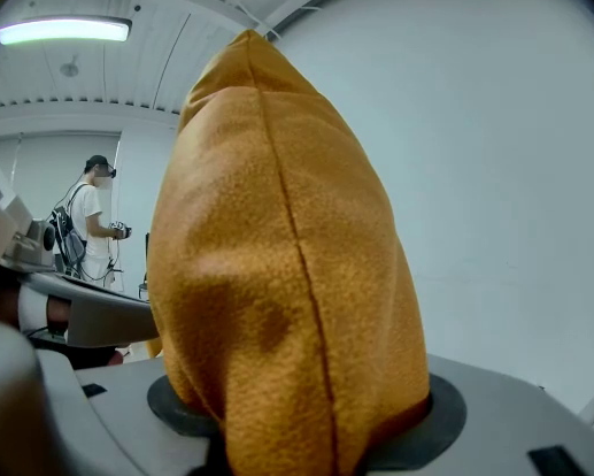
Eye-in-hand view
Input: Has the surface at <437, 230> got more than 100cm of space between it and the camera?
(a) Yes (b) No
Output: b
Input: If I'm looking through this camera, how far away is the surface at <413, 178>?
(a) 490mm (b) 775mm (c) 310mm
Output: a
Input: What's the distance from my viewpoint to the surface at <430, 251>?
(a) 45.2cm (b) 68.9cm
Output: a
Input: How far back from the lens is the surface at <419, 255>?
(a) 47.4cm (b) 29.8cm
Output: a
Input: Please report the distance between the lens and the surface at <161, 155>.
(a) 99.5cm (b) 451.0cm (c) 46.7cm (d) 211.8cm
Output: d
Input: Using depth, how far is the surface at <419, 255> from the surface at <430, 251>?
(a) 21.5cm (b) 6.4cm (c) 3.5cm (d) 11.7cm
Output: c
